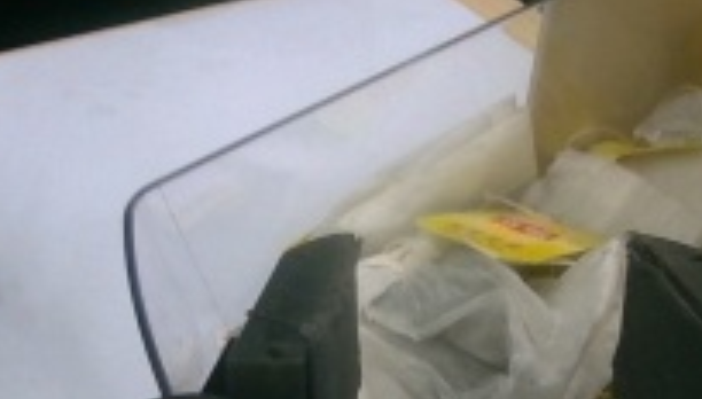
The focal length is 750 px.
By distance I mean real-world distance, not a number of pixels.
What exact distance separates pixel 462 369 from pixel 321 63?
319mm

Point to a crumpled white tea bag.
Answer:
(545, 328)

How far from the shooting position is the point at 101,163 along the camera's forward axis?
356 millimetres

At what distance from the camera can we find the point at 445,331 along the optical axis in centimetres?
13.3

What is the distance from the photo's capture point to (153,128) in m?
0.38

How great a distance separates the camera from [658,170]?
0.518 ft

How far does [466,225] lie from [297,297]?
0.209 ft

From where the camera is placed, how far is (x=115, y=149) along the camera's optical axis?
36.3 cm

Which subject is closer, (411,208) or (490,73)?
(411,208)

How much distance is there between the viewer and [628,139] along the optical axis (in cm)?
17.3

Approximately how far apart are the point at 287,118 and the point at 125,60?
0.10 meters

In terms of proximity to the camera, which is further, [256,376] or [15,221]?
[15,221]

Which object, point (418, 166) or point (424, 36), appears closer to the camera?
point (418, 166)

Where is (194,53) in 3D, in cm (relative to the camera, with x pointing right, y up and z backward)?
(-8.5, 8.0, -42.8)

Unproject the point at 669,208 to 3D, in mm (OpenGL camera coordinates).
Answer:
(63, -2, -144)

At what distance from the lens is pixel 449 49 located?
1.462 ft

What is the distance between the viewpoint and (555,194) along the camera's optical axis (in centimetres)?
15.4

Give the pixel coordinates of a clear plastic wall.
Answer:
(263, 173)

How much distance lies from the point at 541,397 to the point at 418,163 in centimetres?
5.9
